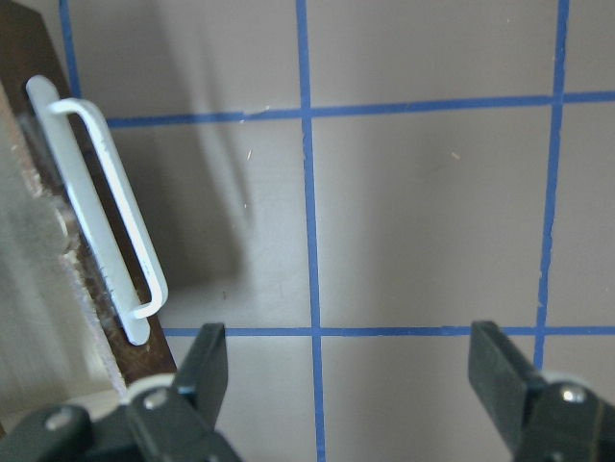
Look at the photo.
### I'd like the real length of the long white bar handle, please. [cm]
16.3cm

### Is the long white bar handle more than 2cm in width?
yes

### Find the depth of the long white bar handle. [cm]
30.5cm

